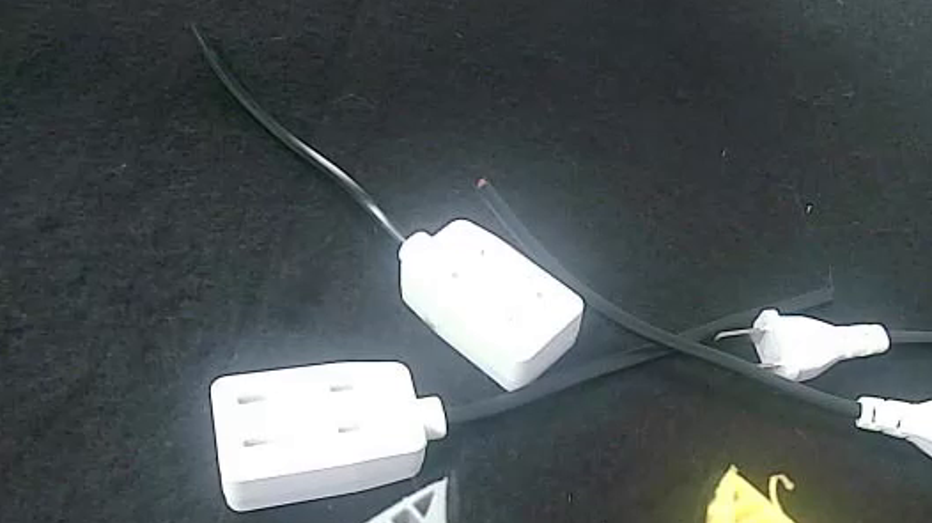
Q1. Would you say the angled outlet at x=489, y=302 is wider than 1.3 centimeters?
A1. yes

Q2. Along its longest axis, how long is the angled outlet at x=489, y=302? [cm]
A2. 5.6

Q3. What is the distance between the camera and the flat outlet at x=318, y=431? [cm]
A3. 19.1

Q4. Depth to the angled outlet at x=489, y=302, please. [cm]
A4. 22.0

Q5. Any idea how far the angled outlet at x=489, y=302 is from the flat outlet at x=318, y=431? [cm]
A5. 5.9

